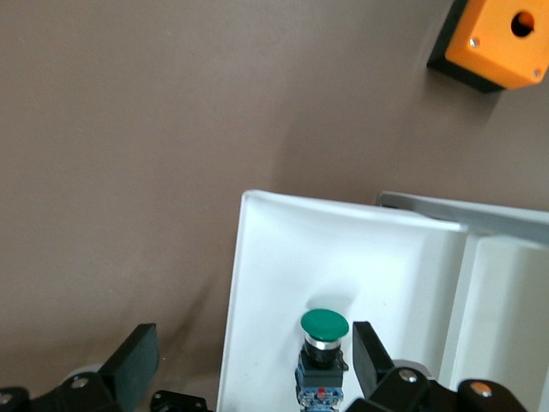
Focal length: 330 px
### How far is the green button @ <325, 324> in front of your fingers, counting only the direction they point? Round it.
about 3 inches

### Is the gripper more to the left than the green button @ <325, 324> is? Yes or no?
yes

